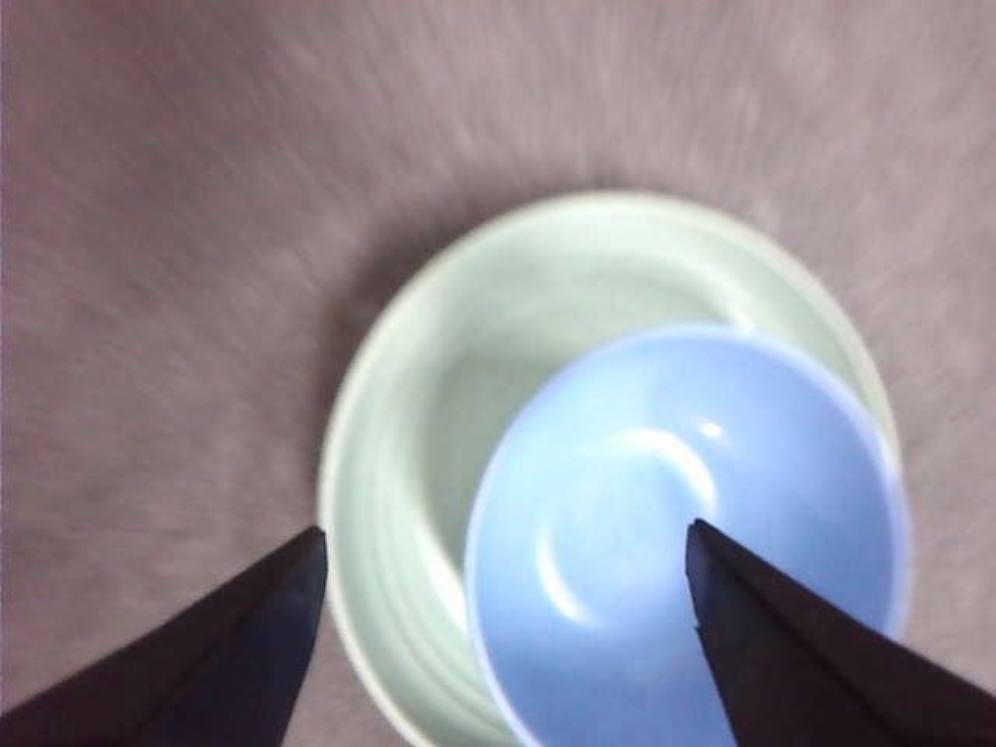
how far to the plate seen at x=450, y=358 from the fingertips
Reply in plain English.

Approximately 12.1 cm.

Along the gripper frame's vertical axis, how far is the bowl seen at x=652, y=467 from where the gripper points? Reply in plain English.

You'd move 4.9 cm down.

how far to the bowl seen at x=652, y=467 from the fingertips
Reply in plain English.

Approximately 14.0 cm.

